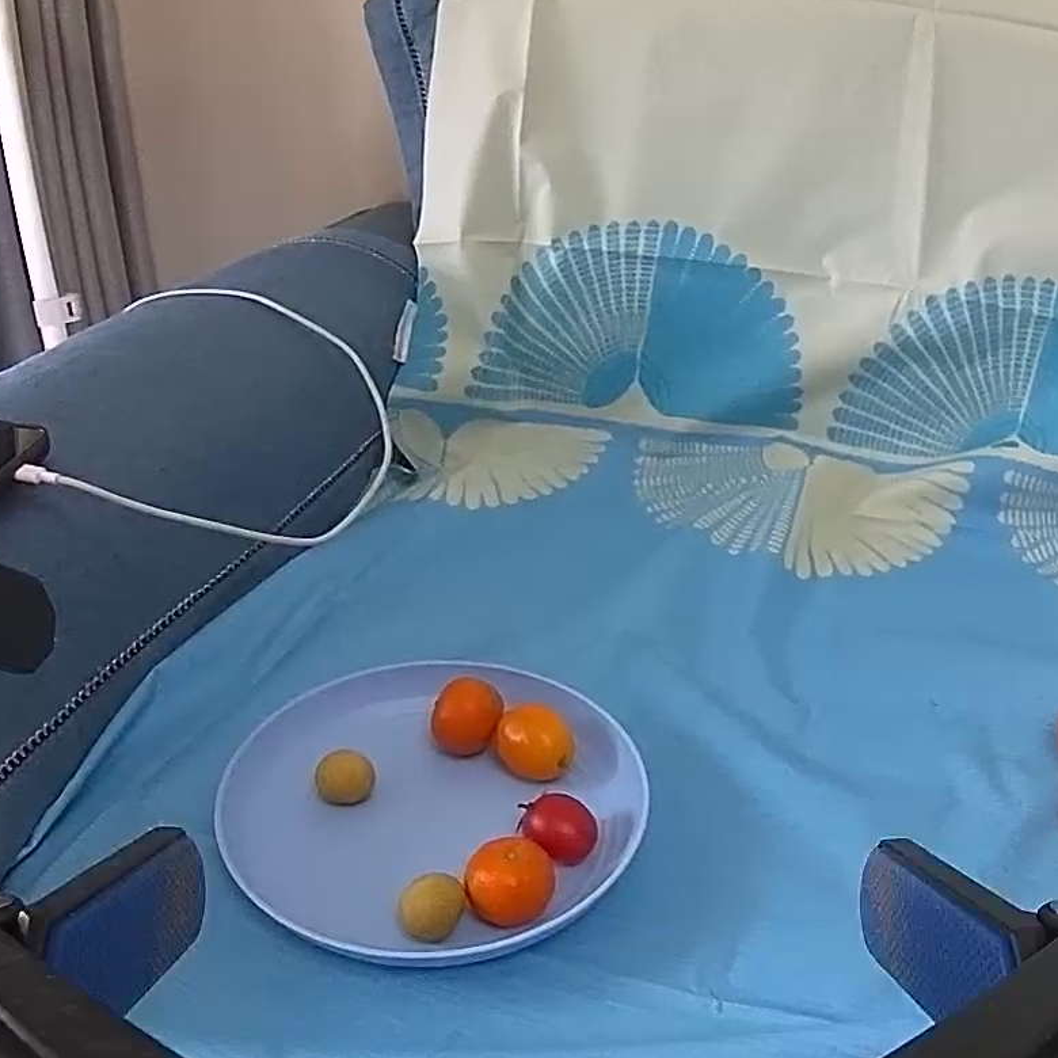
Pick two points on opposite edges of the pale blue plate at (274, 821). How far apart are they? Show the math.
True size ≈ 19.2 cm
Edge pixels: (213, 813), (649, 813)
Size in pixels = 649 - 213 = 436 px
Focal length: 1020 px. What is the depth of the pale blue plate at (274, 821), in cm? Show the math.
Distance = focal length * true size / size in pixels = 1020 * 19.2 / 436 = 44.9 cm
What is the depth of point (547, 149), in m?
0.704
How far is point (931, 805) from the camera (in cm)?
44.6
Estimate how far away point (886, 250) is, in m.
0.657
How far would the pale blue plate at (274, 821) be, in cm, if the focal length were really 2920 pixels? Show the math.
Distance = focal length * true size / size in pixels = 2920 * 19.2 / 436 = 128.6 cm
